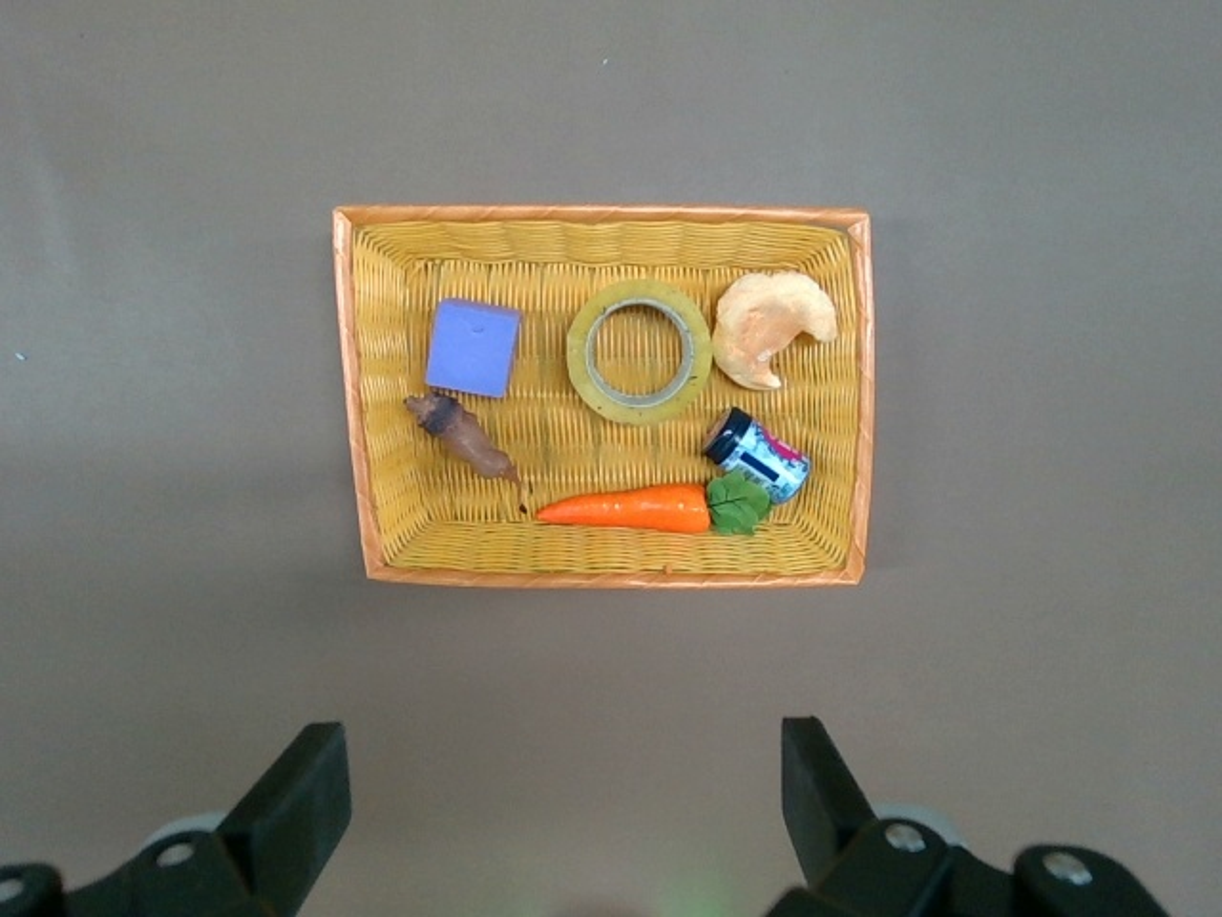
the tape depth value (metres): 0.573
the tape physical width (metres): 0.109
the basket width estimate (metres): 0.396
